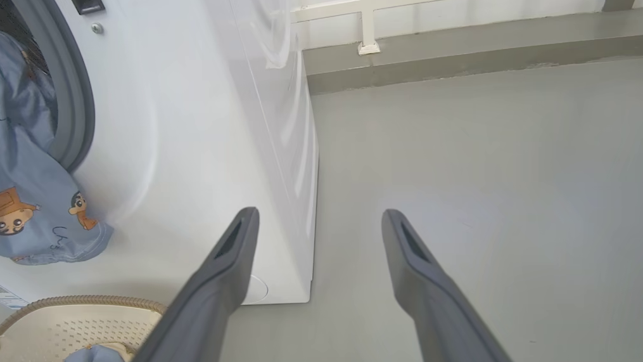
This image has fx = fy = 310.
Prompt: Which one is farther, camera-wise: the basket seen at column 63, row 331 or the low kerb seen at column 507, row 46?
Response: the low kerb

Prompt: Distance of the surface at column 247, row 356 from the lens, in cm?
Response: about 46.2 cm

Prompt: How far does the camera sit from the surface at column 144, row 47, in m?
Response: about 0.217 m

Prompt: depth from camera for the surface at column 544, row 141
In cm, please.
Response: about 68.3 cm

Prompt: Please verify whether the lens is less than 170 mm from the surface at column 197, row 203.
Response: no

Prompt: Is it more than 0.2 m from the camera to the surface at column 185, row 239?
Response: yes

